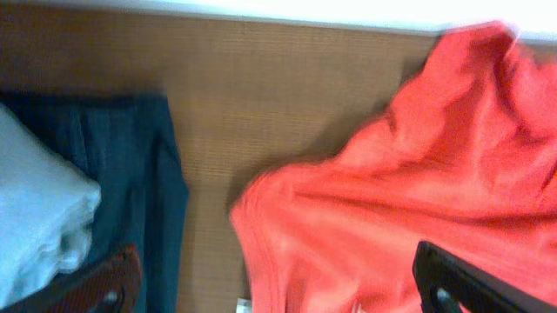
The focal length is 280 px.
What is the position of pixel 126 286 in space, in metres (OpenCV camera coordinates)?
(-0.047, 0.040, 0.086)

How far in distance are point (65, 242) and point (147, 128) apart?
91mm

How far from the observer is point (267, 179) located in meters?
0.231

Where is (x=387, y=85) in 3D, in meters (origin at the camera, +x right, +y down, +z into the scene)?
(0.098, -0.065, 0.254)

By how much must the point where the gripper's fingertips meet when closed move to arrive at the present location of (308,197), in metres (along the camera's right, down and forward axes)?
(0.025, 0.000, 0.138)

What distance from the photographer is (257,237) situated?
9.20 inches

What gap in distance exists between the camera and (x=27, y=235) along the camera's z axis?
0.148 meters

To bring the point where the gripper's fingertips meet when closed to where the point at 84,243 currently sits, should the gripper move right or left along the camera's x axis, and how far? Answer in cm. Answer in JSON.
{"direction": "left", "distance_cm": 12.0}

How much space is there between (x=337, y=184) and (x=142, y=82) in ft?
0.614

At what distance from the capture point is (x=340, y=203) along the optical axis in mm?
235

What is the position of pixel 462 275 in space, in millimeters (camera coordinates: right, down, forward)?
(46, 30, 70)

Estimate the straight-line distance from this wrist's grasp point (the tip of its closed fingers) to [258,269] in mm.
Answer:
149

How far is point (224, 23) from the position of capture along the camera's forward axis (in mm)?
250

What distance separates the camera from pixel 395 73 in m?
0.256

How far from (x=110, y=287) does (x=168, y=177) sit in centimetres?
15.2

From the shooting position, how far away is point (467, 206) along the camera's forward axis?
0.244 meters

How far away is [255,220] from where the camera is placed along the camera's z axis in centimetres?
23.3

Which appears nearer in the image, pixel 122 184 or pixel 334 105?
pixel 122 184

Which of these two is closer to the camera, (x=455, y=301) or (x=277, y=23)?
(x=455, y=301)

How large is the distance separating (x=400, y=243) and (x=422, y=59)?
167mm

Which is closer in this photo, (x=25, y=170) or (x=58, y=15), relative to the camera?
(x=25, y=170)

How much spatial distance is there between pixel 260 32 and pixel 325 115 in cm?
9.4

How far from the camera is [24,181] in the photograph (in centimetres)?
15.3

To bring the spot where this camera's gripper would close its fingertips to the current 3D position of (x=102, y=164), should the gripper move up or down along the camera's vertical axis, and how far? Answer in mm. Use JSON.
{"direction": "up", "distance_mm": 29}

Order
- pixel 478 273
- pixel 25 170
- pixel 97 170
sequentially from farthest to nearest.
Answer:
1. pixel 97 170
2. pixel 25 170
3. pixel 478 273

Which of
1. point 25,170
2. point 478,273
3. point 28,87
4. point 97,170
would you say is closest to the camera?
point 478,273

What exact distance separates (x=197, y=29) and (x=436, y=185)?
0.247 m
